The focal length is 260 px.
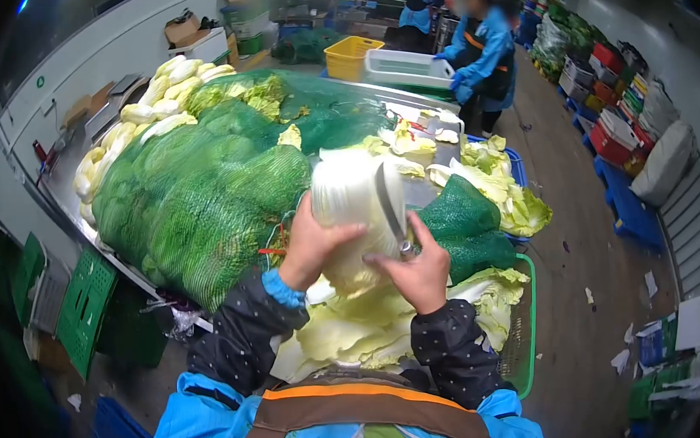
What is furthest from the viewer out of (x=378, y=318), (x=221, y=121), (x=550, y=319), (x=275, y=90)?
(x=550, y=319)

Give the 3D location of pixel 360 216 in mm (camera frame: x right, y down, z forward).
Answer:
(12, -3, 306)

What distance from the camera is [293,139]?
2.787ft

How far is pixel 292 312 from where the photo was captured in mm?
305

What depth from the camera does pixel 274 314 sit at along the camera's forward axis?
0.910 ft

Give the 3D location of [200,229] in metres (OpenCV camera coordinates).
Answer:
(-0.280, 0.024, 0.430)

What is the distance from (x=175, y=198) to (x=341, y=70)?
105.17 inches

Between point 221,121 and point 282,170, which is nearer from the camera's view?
point 282,170

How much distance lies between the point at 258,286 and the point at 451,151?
0.847 meters

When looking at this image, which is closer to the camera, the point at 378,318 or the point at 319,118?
the point at 378,318

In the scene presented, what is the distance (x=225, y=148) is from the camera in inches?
22.14

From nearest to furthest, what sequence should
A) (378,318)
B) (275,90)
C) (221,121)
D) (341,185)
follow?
(341,185)
(378,318)
(221,121)
(275,90)

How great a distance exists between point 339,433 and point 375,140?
2.749 ft

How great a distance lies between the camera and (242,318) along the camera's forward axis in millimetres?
287

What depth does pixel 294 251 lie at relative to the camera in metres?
0.312

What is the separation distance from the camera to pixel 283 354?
44.6 cm

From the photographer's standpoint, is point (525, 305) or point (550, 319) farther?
point (550, 319)

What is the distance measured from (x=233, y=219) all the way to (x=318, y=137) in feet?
1.712

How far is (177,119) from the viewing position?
0.617 m

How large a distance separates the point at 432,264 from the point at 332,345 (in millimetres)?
271

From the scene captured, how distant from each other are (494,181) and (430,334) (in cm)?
72.1

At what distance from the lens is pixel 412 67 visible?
1581mm

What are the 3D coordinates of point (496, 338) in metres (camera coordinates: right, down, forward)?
(0.568, 0.493, 0.844)
